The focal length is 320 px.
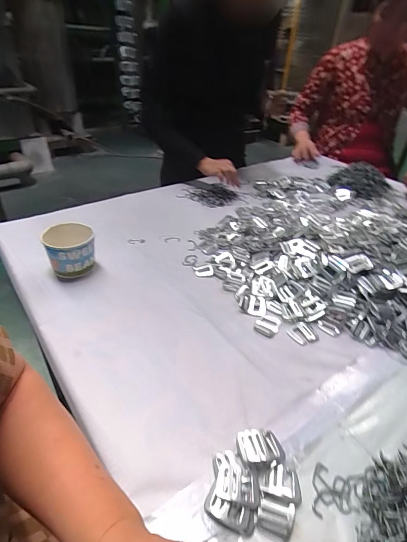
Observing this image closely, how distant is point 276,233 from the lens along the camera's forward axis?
0.717 metres

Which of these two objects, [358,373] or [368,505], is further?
[358,373]

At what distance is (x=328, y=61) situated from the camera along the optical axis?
1.218 meters

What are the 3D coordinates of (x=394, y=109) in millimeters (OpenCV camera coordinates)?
(788, -664, 1336)

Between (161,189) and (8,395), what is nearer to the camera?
(8,395)

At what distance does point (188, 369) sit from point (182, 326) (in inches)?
3.33

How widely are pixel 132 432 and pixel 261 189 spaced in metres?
0.811

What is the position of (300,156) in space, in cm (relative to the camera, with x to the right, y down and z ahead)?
(35.6, -42.1, 119.6)

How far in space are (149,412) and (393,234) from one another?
0.577 meters

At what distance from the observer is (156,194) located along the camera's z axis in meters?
0.956

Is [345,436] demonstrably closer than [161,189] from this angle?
Yes

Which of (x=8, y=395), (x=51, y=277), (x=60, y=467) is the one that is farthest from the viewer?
(x=51, y=277)

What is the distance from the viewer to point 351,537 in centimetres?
32.0

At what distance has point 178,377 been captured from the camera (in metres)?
0.460

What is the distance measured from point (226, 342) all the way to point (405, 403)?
258 mm

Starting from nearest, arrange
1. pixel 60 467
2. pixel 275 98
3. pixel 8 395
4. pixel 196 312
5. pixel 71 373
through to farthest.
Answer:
1. pixel 60 467
2. pixel 8 395
3. pixel 71 373
4. pixel 196 312
5. pixel 275 98

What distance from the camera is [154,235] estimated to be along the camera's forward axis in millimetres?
758

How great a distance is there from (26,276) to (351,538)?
0.622 metres

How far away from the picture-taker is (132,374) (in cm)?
46.2

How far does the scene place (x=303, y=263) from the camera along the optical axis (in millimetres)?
636

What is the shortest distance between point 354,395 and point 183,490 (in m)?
0.257

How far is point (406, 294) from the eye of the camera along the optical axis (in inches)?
22.15

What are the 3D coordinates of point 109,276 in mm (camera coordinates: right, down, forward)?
(-184, 10, 638)
